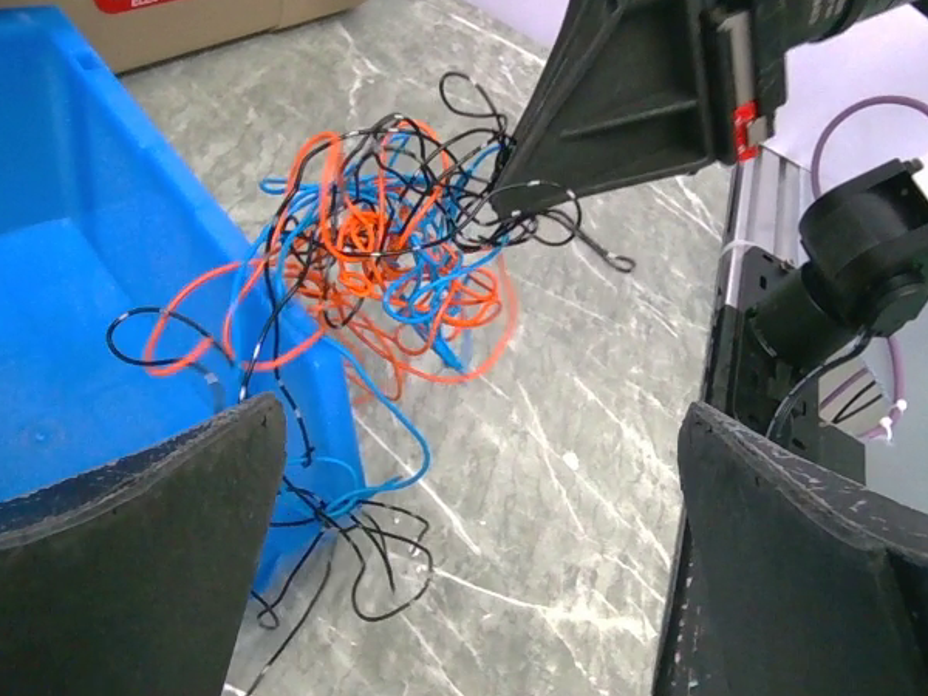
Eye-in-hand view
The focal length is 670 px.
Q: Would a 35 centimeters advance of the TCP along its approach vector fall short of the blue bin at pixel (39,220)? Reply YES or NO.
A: NO.
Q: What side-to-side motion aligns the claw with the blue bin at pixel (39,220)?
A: Just about 23.3 centimeters to the left.
